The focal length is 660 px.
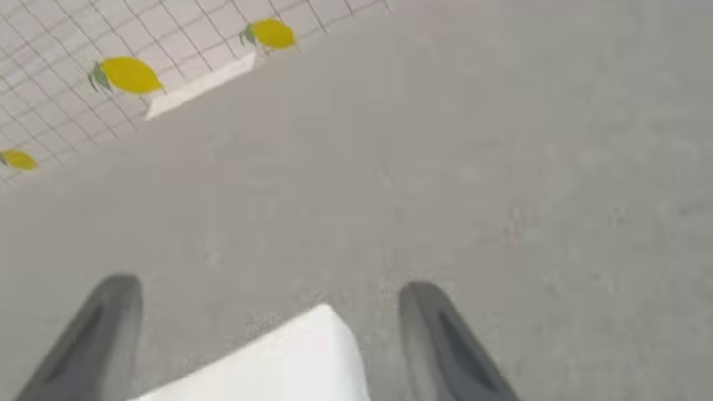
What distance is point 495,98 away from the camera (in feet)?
1.025

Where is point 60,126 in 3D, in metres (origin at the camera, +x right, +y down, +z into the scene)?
(-0.543, -0.138, 1.151)

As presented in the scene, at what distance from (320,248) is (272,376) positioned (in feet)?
0.339

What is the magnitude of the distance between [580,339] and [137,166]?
318 millimetres

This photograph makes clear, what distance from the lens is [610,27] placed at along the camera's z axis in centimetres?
31.3

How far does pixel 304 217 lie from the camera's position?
0.315 m

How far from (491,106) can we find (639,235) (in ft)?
0.322

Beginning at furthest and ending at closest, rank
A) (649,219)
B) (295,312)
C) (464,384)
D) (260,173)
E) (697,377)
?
(260,173) → (295,312) → (649,219) → (697,377) → (464,384)

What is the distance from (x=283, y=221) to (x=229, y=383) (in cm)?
12.4

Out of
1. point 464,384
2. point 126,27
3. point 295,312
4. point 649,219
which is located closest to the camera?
point 464,384

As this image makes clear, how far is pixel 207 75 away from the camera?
1056 millimetres

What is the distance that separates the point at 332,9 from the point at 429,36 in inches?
25.13

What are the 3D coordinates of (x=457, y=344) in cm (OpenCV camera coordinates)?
(1.4, 2.0, 9.4)

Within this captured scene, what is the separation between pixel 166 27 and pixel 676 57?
86.3 centimetres

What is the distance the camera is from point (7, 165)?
3.991ft

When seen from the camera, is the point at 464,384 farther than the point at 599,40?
No

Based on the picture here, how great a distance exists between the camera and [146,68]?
1.060 m

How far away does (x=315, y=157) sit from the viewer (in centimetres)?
34.4

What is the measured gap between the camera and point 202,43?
1.027m

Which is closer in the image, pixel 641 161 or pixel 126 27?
pixel 641 161

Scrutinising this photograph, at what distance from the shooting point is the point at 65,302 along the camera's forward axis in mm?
363

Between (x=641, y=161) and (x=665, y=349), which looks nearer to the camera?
(x=665, y=349)

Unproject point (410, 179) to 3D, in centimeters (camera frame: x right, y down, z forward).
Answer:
(2.3, -0.9, 30.0)
